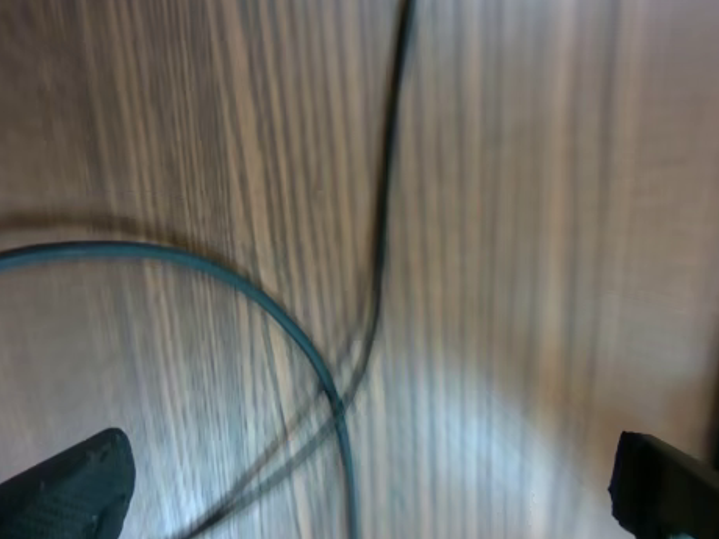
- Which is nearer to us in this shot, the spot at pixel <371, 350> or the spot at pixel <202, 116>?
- the spot at pixel <202, 116>
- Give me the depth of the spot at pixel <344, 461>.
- roughly 19.4 centimeters
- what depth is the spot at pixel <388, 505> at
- roughly 20.8 centimeters
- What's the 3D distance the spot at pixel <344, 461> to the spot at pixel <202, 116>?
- roughly 13.3 centimeters
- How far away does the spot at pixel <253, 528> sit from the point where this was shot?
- roughly 19.0 centimeters
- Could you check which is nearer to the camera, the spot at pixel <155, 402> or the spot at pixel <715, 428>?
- the spot at pixel <155, 402>
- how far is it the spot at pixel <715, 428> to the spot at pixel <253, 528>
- roughly 24.5 centimeters
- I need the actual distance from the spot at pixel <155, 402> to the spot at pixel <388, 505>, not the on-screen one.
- roughly 10.4 centimeters
